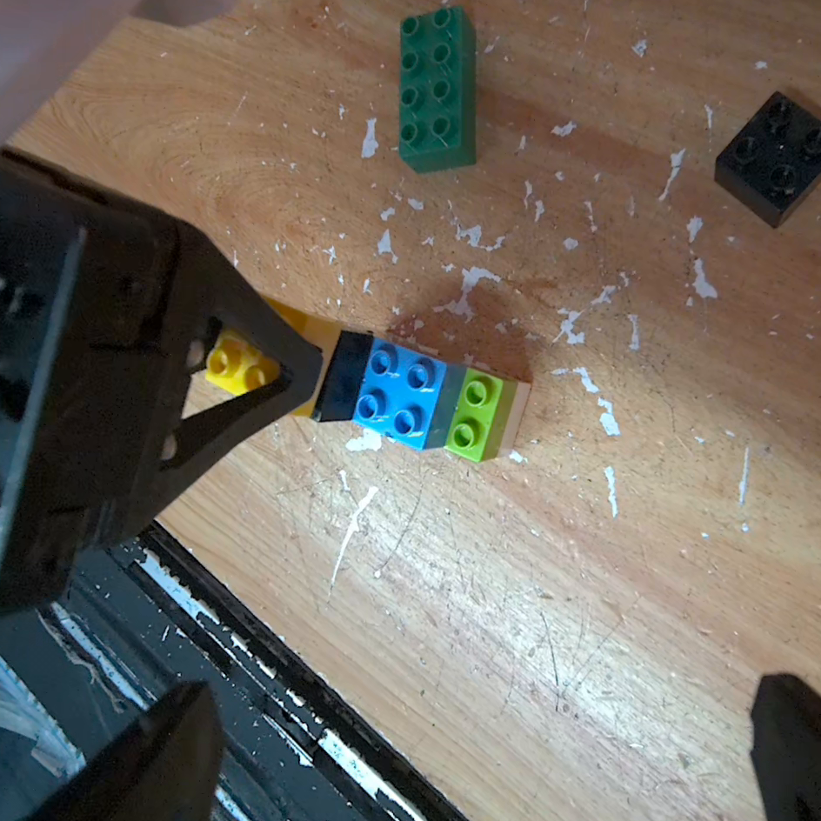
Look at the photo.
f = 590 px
- If a divider is placed between the long dark green brick at (437, 87) and the square black brick at (780, 156), on which side of it in the image does the long dark green brick at (437, 87) end up, left or right?
= left
- If motion from the square black brick at (780, 156)'s position to the long dark green brick at (437, 87)'s position continued one more equal step, would it end up to the right or left of the long dark green brick at (437, 87)?
= left
